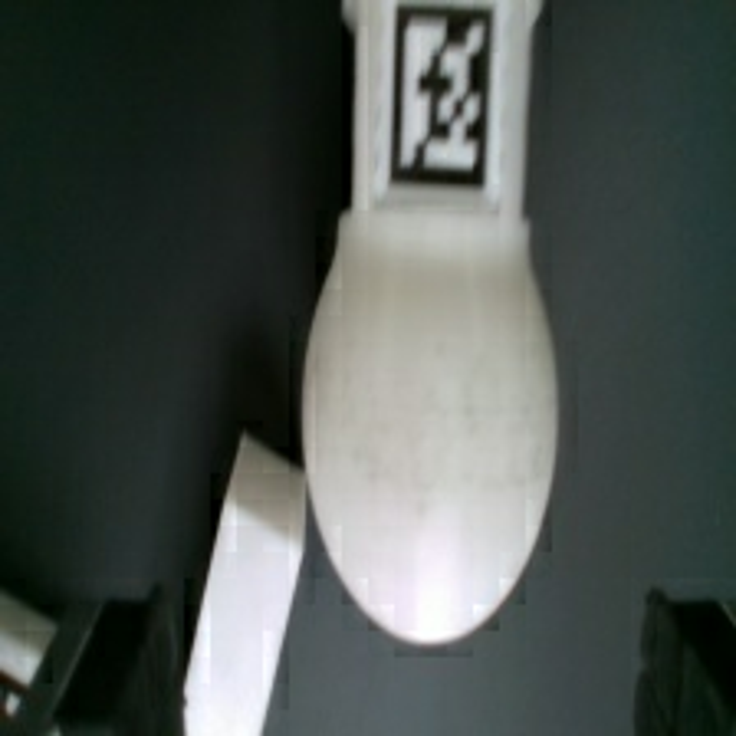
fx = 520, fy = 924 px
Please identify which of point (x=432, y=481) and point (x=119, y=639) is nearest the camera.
point (x=119, y=639)

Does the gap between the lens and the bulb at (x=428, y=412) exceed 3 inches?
yep

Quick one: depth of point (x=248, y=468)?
5.0 inches

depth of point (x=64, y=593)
6.1 inches

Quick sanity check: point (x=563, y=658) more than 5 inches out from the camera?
yep

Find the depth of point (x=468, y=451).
4.0 inches

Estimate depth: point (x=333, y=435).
4.2 inches

